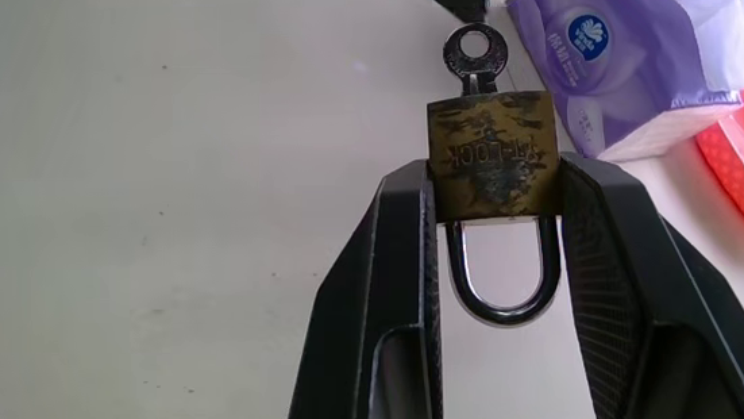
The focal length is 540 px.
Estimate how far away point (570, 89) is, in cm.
28.9
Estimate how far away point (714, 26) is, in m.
0.26
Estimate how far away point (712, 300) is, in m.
0.06
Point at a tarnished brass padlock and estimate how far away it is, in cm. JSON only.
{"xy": [493, 145], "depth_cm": 9.7}
